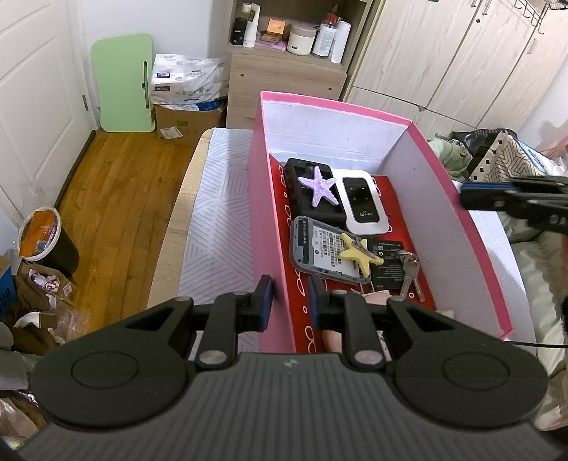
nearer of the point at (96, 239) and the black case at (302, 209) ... the black case at (302, 209)
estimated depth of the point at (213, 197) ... 294 mm
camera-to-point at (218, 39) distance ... 975 mm
